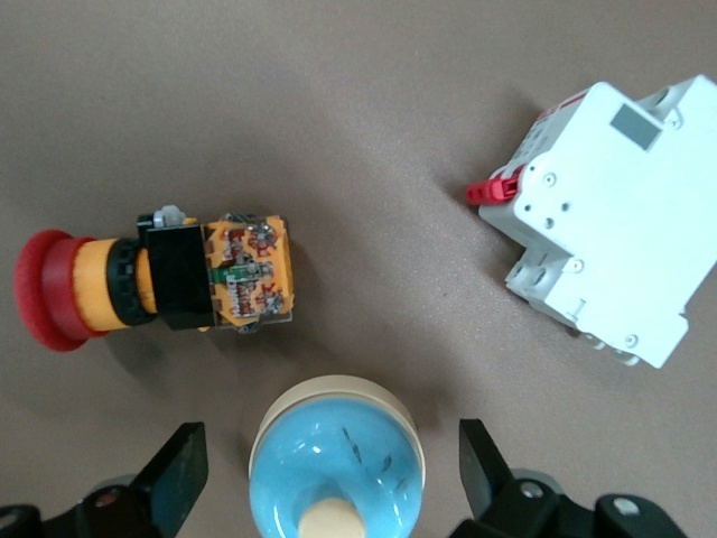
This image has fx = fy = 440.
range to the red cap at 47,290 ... 123 mm
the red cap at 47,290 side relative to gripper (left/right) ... Left
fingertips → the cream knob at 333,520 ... 40 mm
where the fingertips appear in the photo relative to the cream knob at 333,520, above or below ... Above
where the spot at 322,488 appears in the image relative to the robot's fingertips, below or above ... Below
